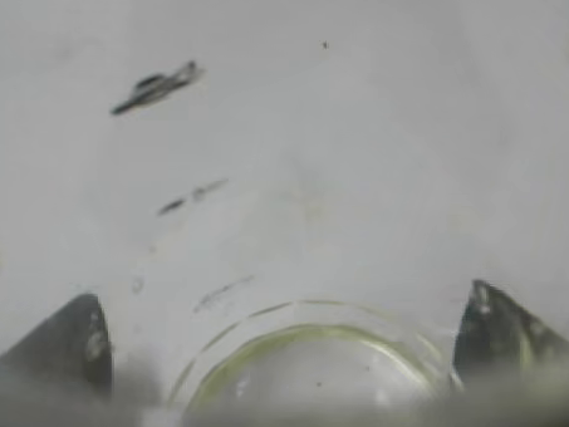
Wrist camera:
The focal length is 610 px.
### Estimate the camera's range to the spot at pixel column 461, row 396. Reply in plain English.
4.7 in, roughly.

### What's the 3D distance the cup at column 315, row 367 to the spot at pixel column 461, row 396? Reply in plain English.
Around 1.1 in.

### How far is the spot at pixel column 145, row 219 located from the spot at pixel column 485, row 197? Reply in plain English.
About 3.3 in apart.

